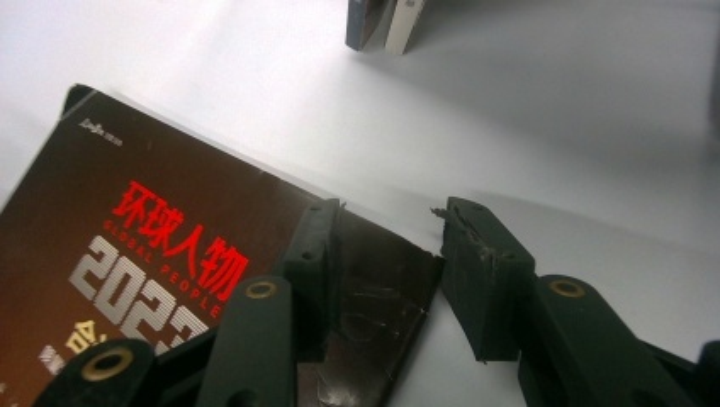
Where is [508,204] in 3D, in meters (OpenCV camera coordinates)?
(0.043, 0.000, 0.107)

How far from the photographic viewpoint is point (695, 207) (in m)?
0.092

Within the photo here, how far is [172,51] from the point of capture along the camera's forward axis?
185mm

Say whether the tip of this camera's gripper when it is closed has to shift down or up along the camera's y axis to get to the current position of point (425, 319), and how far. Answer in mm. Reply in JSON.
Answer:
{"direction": "down", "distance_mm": 27}

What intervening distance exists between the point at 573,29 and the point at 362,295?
0.344ft

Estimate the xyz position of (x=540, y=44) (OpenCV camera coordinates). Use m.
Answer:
(0.058, -0.051, 0.117)

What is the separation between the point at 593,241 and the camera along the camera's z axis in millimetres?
97

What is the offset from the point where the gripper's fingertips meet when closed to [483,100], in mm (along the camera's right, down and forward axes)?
(31, -40, 6)

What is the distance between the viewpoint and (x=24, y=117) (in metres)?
0.215

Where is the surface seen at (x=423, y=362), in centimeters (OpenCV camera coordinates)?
(1.8, 4.4, 10.3)

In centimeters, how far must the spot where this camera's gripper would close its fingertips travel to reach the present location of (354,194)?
2.0

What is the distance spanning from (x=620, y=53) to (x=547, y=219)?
0.181 feet

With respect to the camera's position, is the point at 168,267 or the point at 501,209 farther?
the point at 168,267

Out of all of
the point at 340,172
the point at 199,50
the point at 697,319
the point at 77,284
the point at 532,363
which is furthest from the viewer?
the point at 199,50

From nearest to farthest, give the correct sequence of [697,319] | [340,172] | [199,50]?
[697,319], [340,172], [199,50]

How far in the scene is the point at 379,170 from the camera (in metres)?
0.125

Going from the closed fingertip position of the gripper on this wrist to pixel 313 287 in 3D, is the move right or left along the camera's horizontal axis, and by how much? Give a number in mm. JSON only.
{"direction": "left", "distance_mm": 18}

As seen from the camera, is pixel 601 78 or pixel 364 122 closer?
pixel 601 78

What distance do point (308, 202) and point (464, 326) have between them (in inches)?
2.45

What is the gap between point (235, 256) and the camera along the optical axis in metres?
0.128

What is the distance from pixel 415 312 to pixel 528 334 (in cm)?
4.5

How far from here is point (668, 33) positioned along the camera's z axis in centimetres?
10.5

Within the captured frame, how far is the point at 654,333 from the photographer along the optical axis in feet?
0.287

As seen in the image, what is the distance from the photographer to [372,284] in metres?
0.095

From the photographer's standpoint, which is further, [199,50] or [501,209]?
[199,50]

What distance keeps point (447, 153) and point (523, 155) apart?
0.023 metres

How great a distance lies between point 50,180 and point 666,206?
24.4cm
